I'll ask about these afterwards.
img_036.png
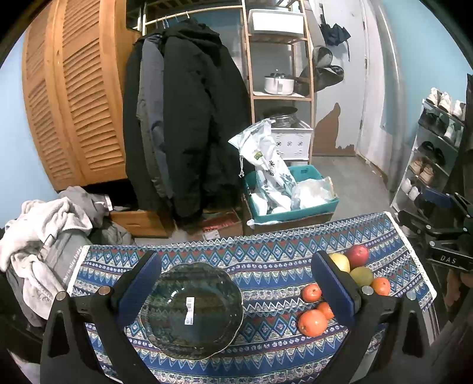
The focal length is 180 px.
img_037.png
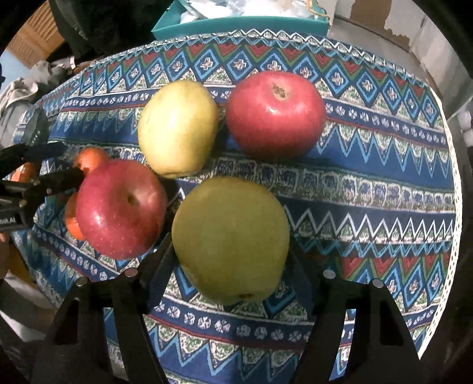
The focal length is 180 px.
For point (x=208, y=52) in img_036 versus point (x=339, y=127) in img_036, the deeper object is point (x=339, y=127) in img_036.
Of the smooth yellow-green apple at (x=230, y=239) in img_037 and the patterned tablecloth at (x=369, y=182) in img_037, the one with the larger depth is the patterned tablecloth.
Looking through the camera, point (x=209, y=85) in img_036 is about 21.0 inches away.
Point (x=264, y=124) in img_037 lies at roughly 4.1 inches from the camera.
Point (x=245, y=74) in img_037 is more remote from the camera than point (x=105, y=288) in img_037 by 3.9 inches.
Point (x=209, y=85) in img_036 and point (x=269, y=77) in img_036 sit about 13.4 inches from each other.
